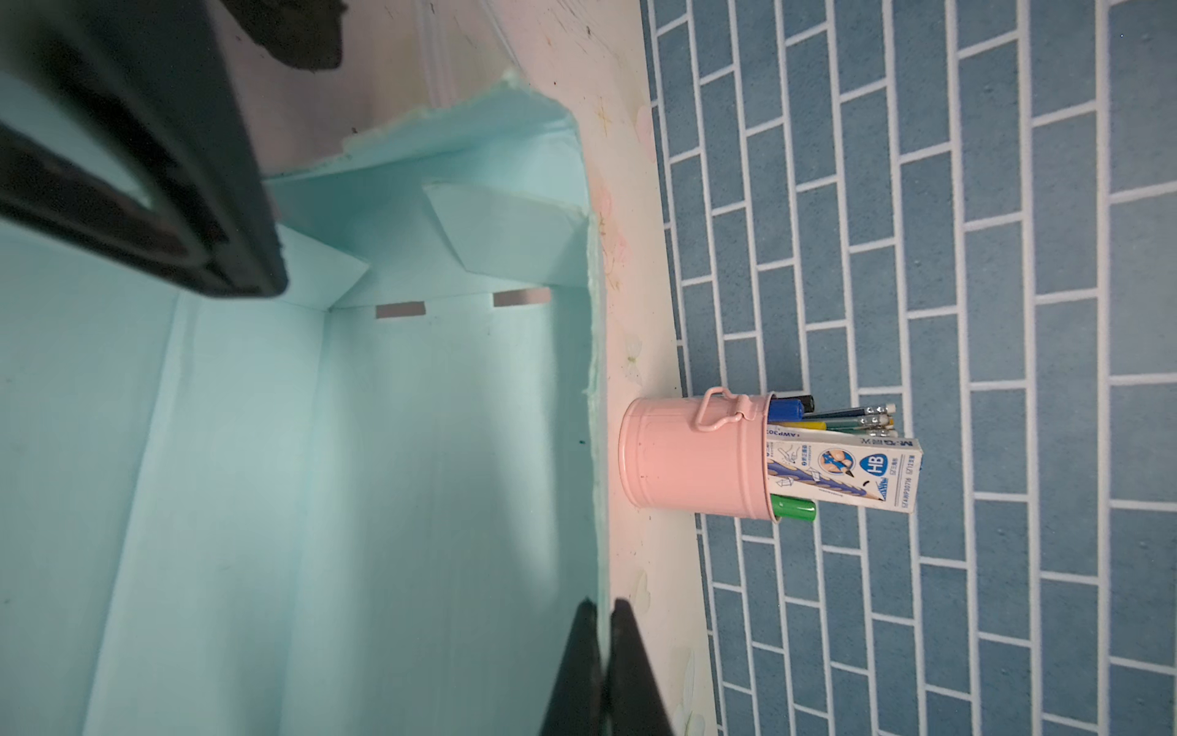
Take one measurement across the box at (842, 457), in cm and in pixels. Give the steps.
Real span ≈ 5.2 cm
Edge pixels: (837, 502), (845, 433)
Span in pixels = √((845 - 837)² + (502 - 433)²) = 69 px
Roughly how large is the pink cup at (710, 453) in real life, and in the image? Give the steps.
Real span ≈ 11.3 cm
Edge pixels: (618, 453), (763, 453)
Span in pixels = 763 - 618 = 145 px
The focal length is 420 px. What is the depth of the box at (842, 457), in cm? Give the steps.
Distance = focal length · real span / span in pixels = 420 · 5.2 / 69 = 31.7 cm
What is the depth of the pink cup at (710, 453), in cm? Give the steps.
Distance = focal length · real span / span in pixels = 420 · 11.3 / 145 = 32.7 cm
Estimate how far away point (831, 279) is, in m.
0.41
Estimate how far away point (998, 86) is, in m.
0.34
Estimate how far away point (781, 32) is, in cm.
40.5
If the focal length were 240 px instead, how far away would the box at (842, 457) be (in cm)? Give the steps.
Distance = focal length · real span / span in pixels = 240 · 5.2 / 69 = 18.1 cm
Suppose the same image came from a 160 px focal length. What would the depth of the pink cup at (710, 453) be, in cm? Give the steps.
Distance = focal length · real span / span in pixels = 160 · 11.3 / 145 = 12.5 cm
